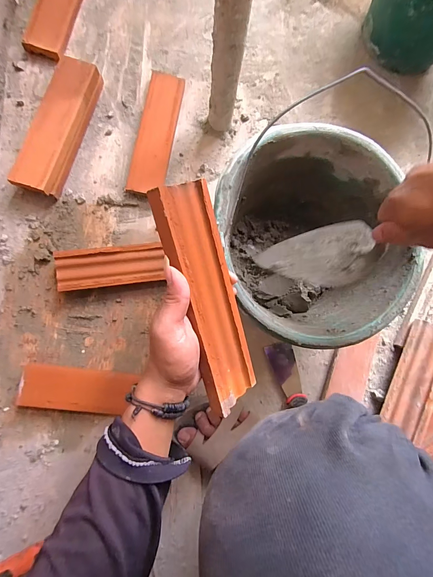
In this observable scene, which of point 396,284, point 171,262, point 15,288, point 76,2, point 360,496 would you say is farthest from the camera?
point 76,2

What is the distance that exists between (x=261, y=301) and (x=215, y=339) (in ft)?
0.57

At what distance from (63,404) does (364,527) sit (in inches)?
17.69

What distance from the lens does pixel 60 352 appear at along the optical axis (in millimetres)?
464

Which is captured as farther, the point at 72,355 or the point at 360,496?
the point at 72,355

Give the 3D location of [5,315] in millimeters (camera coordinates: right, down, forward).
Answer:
(-326, 42, 455)

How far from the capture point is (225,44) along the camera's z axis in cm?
37.0

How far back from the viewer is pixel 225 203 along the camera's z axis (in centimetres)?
33.9

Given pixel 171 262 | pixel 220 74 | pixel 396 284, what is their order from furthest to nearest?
pixel 220 74, pixel 396 284, pixel 171 262

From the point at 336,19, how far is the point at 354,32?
0.141 ft

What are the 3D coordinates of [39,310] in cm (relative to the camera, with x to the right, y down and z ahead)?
(-27.7, 3.5, 46.3)

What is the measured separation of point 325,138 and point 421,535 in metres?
0.39

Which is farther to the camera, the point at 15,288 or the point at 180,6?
the point at 180,6

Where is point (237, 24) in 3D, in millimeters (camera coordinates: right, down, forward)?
(25, -308, 343)

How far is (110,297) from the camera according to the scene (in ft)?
1.57

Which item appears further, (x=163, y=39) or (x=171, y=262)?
(x=163, y=39)

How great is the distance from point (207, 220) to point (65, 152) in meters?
0.33

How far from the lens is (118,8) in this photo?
0.54 m

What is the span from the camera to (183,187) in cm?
26.9

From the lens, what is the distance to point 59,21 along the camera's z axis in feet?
1.68

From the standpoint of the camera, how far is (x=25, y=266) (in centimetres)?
46.5

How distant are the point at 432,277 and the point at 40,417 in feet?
2.30

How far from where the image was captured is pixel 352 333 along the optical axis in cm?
34.4
